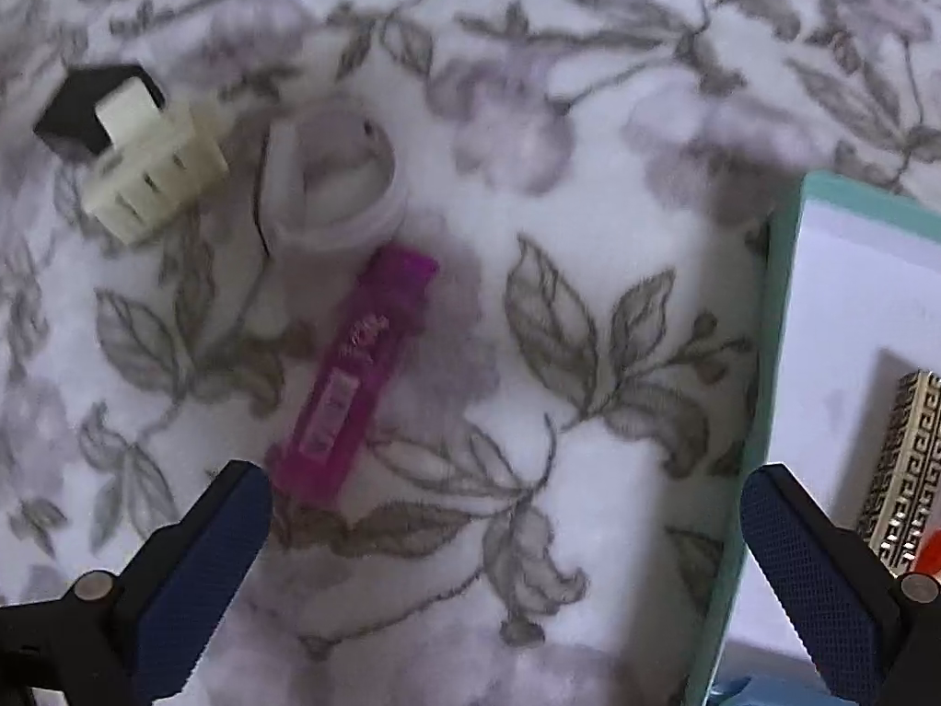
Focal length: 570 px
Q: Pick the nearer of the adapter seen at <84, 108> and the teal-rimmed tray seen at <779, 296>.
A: The teal-rimmed tray
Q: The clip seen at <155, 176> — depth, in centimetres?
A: 17 cm
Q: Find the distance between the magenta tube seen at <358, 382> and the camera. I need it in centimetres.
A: 15 cm
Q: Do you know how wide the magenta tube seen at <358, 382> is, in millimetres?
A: 20 mm
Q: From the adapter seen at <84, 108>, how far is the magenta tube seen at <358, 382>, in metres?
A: 0.17 m
